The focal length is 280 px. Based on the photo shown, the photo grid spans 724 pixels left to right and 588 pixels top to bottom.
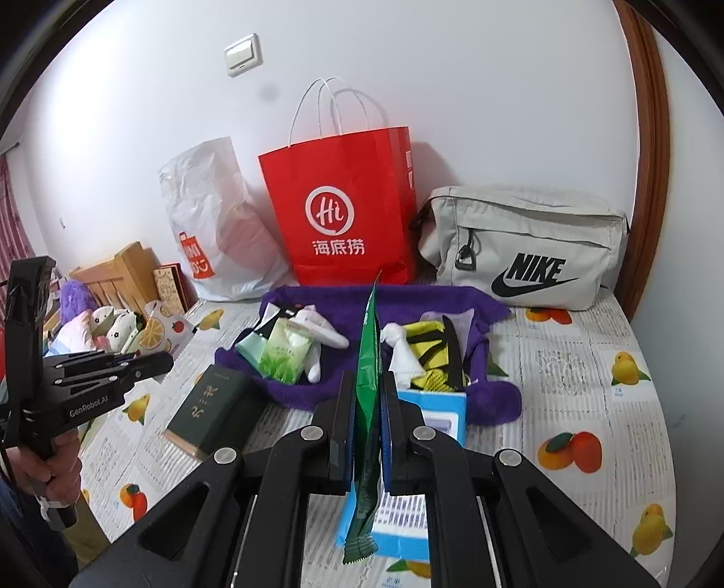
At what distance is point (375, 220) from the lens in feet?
1.352

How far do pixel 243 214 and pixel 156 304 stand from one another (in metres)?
0.331

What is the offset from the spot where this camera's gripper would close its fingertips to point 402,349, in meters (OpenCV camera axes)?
(0.039, 0.012, 0.188)

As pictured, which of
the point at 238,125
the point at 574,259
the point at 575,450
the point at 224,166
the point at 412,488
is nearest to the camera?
the point at 412,488

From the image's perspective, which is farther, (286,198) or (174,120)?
(174,120)

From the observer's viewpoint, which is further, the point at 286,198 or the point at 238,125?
the point at 238,125

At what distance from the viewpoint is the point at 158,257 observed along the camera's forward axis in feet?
2.637

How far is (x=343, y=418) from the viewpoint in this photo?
84mm

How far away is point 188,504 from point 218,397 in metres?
0.268

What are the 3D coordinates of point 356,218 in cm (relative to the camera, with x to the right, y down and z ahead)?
(-1.7, -13.9, 41.7)

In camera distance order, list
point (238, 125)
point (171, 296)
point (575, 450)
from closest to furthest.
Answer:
1. point (575, 450)
2. point (238, 125)
3. point (171, 296)

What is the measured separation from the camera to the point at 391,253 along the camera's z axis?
17.33 inches

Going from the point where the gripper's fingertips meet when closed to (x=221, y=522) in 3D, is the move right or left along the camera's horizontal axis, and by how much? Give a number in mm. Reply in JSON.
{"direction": "left", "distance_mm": 33}

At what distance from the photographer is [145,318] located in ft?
2.961

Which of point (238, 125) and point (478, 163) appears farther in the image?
point (238, 125)

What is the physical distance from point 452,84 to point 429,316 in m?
0.402

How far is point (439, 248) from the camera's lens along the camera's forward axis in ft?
1.424

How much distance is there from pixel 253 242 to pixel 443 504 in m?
0.517

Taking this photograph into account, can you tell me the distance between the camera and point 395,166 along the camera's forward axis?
1.189 feet

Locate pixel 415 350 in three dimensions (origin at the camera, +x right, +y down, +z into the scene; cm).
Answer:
(5.8, 5.2, 33.3)

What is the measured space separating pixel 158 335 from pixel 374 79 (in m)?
0.503

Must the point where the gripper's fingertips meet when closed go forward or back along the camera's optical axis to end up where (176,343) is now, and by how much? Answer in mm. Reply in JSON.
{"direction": "forward", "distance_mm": 71}

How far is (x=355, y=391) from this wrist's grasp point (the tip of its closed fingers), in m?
0.027

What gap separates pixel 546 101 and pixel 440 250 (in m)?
0.354

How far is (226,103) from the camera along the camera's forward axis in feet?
1.439

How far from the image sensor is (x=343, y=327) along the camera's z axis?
0.428 m

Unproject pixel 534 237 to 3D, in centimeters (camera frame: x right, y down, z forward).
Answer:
(24.2, -10.2, 34.4)
